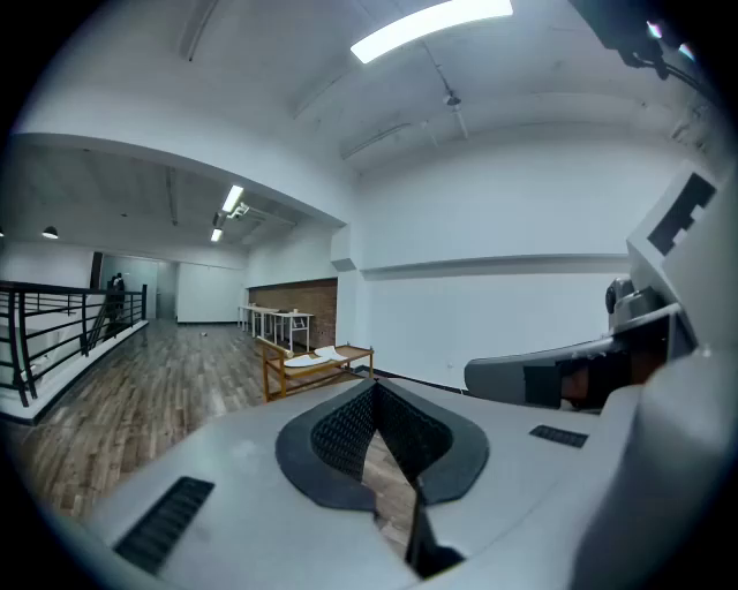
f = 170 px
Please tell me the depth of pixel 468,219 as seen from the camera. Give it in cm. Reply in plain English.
Seen from the camera, pixel 468,219 lies at a depth of 161.1 centimeters.

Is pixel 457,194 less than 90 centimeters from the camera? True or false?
False.

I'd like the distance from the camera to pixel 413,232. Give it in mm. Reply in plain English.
Pixel 413,232 is at a depth of 1982 millimeters.

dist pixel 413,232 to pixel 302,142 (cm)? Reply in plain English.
The segment joining pixel 413,232 and pixel 302,142 has a length of 179.4 centimeters.

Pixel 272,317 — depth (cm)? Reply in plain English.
From the viewpoint of this photo, pixel 272,317 is 411.1 centimeters away.

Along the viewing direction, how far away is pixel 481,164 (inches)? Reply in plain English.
In camera coordinates, pixel 481,164 has a depth of 59.2 inches.

